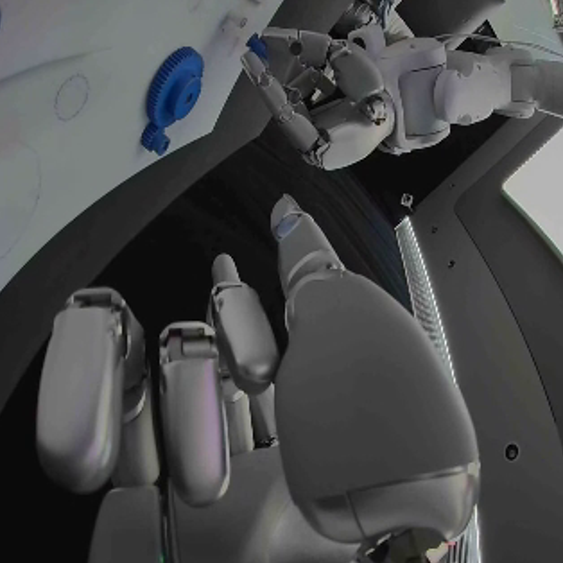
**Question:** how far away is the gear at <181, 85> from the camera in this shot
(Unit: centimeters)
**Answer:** 16.7

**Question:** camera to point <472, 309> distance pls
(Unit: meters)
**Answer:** 1.474

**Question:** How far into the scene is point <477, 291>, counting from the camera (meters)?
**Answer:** 1.487

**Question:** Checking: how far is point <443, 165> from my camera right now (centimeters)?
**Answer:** 225.0

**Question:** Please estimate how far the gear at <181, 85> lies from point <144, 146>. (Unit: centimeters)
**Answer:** 5.8

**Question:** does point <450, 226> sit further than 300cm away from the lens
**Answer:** no

